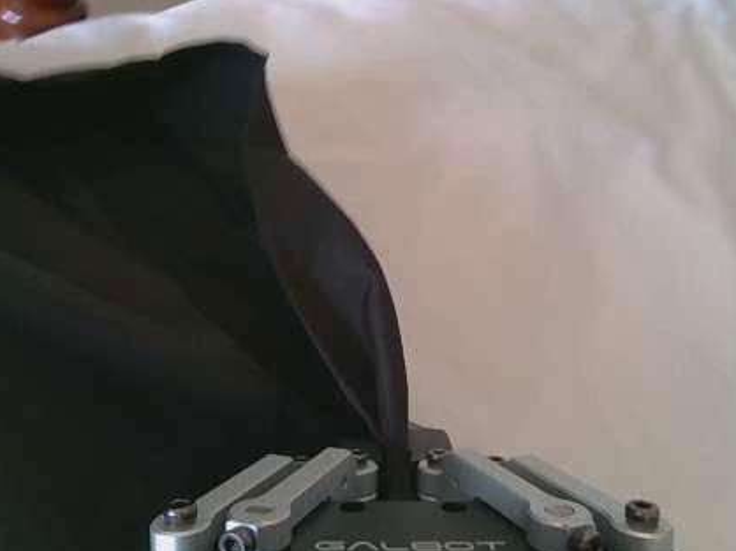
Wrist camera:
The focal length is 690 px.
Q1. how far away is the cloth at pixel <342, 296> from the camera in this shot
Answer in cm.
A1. In camera coordinates, the cloth at pixel <342, 296> has a depth of 23.5 cm.

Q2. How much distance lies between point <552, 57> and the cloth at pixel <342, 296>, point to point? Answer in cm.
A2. The segment joining point <552, 57> and the cloth at pixel <342, 296> has a length of 39.5 cm.

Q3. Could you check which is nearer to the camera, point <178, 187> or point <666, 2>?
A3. Point <178, 187> and point <666, 2> differ in depth, and the closer of them is point <178, 187>.

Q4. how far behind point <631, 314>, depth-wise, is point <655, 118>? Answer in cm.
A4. Taking point <631, 314> as the reference, point <655, 118> is farther away by 16.0 cm.

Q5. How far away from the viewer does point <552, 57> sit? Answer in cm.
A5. The estimated depth of point <552, 57> from the camera is 55.1 cm.

